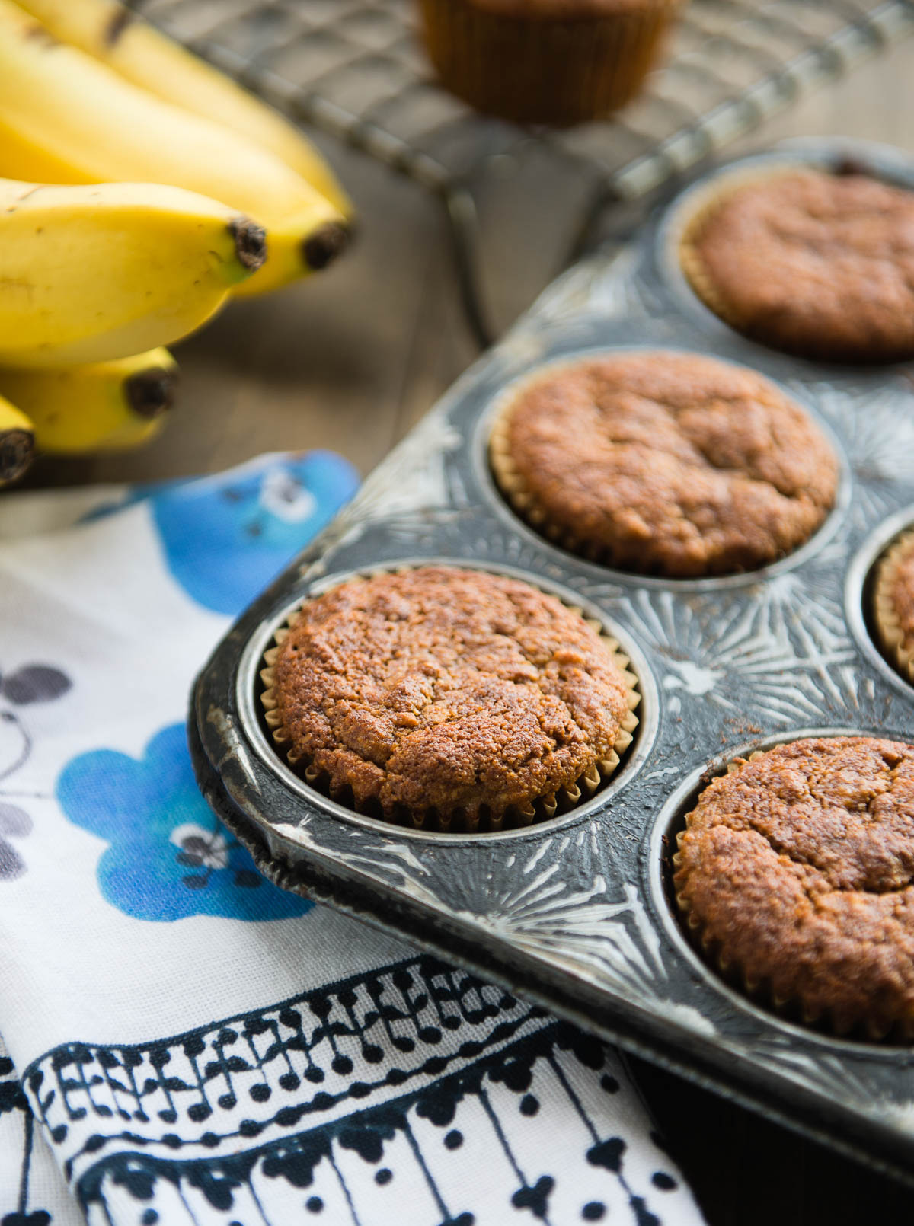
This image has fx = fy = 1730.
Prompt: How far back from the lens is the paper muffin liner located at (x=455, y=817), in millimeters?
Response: The paper muffin liner located at (x=455, y=817) sits about 299 mm away.

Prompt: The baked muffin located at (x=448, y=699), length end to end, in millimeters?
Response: It measures roughly 67 mm.

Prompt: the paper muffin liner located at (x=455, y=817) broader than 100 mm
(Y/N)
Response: N

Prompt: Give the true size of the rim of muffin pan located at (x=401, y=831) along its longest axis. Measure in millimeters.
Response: I'd put the rim of muffin pan located at (x=401, y=831) at 75 mm.

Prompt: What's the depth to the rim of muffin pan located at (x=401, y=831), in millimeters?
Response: Around 294 mm.

